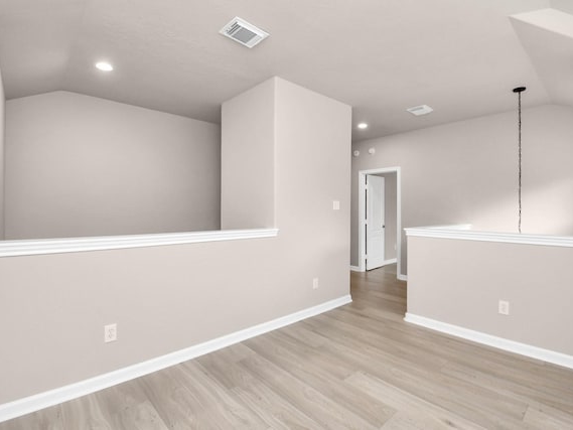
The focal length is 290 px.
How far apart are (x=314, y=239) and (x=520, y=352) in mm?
2209

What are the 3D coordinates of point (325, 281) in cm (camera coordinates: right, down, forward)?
(50, 85, 372)

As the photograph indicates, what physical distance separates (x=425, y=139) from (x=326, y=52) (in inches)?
123

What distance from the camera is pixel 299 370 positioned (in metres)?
2.34

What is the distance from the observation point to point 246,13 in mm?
2076

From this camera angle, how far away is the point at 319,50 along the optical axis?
259 centimetres

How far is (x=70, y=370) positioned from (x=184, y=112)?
3.40m

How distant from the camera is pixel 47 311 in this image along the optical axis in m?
1.93

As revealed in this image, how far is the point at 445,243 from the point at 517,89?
197 cm

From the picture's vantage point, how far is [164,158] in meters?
4.30

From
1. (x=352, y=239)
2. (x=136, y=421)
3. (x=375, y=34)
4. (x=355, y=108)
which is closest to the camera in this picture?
(x=136, y=421)

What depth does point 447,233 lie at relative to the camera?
308 centimetres

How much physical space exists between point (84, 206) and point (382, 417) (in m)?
3.84

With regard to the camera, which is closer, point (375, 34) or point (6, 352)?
point (6, 352)

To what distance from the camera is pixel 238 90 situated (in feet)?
11.3

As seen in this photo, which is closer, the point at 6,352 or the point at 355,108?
the point at 6,352

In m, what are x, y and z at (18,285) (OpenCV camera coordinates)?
(-1.67, 0.44, 1.83)

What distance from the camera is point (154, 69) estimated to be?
2.92 meters

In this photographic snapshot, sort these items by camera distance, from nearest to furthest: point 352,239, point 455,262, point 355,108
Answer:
point 455,262 → point 355,108 → point 352,239

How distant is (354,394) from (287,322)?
52.4 inches

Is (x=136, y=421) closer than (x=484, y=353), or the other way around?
(x=136, y=421)

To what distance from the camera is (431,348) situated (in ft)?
8.83

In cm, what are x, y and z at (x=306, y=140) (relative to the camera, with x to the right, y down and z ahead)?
(24, -88, 346)
